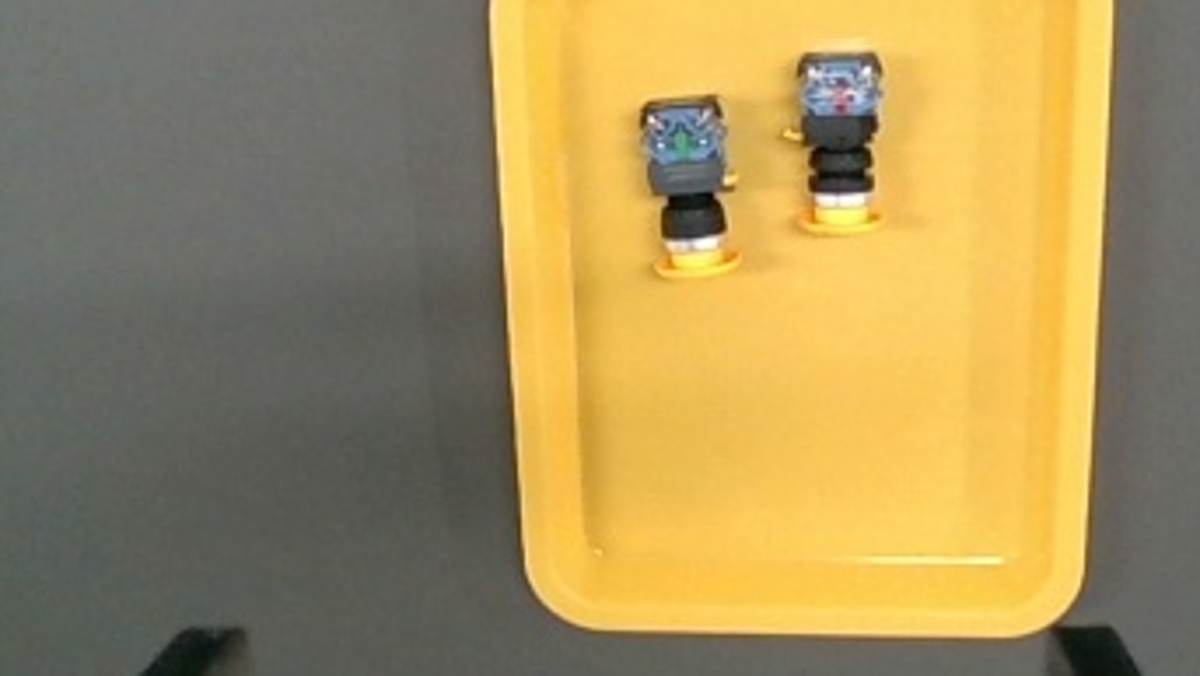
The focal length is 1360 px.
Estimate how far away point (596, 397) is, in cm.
65.7
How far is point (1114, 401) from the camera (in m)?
0.640
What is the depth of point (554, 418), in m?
0.646
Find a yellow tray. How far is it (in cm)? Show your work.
Position in the image: (830, 439)
Opposite edges: (509, 281), (1096, 281)
Span in the image = 1096 − 509 = 587 px
Actual span ≈ 26.4 cm
Depth = focal length × actual span ÷ span in the image = 1360 × 26.4 ÷ 587 = 61.2 cm
